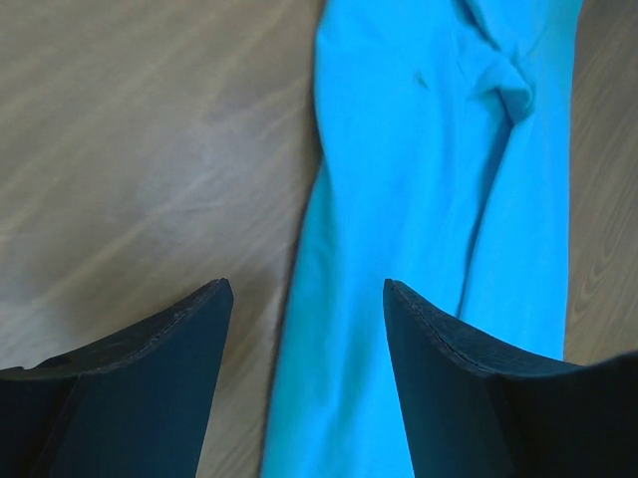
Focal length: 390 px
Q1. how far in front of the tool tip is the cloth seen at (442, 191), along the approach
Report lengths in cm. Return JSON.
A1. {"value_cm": 8.5}

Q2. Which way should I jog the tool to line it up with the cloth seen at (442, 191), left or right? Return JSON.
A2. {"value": "right"}

